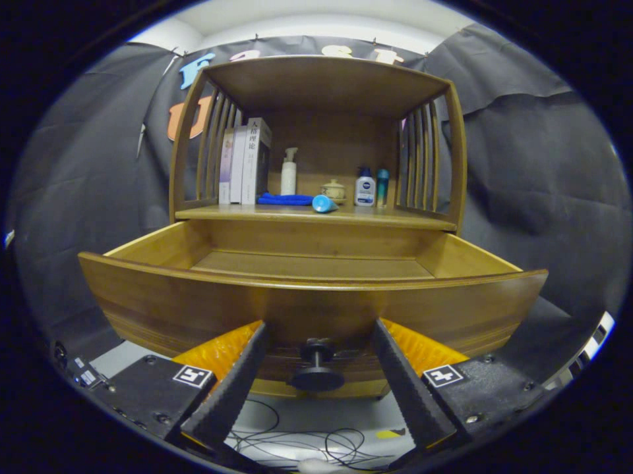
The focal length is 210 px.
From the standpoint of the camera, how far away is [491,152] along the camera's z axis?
23.08 inches

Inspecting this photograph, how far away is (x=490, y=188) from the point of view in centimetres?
64.5

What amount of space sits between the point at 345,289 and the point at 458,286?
0.285 ft

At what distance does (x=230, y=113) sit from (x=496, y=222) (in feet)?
3.45

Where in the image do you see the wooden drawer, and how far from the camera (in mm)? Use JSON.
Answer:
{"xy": [310, 299], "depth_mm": 126}

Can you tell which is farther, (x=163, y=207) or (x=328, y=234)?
(x=163, y=207)

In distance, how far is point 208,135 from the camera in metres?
0.40

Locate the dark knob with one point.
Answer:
[317,365]

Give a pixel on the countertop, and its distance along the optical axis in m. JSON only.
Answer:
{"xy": [317, 215], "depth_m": 0.334}

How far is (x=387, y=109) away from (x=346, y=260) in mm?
533

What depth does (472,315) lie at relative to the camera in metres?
0.14

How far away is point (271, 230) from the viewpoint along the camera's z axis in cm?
43.5

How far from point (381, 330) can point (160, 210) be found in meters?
1.19

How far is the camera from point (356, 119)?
1.919 feet

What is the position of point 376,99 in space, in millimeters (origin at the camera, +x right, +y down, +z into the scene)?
(162, -440, 446)

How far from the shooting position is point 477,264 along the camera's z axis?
0.24m

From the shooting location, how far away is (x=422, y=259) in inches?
16.58

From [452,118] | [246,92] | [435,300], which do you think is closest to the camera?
[435,300]

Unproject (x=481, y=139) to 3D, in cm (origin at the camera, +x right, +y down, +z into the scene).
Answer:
(72.9, -51.0, 62.2)

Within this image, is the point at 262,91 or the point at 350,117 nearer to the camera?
the point at 262,91
